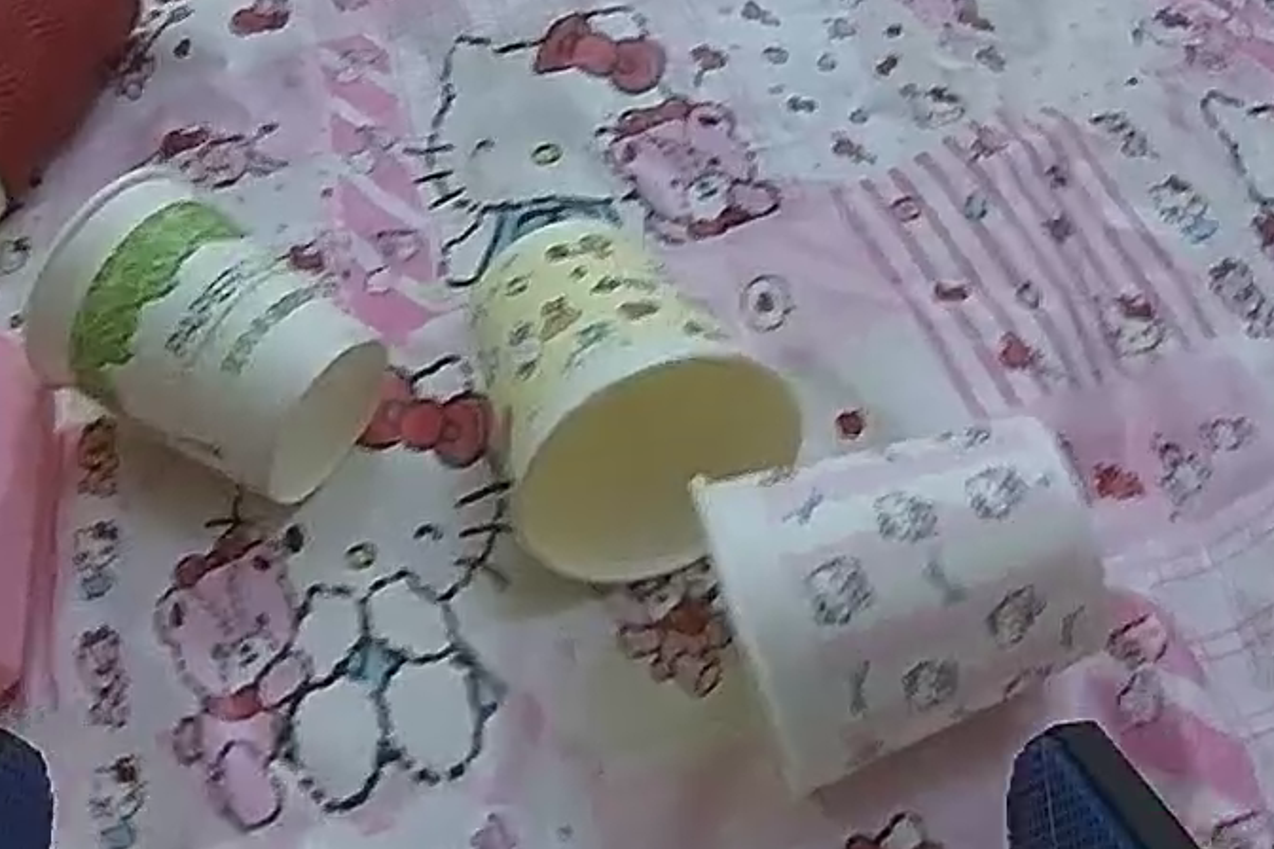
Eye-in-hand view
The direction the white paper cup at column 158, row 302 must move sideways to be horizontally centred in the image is right.
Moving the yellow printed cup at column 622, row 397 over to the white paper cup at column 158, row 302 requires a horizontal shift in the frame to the left.
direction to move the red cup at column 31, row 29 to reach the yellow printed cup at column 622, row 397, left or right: right
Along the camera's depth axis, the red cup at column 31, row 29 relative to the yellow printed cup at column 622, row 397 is farther.
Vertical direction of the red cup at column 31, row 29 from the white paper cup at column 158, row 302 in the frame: up
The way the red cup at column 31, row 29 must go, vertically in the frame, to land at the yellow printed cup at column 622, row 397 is down.
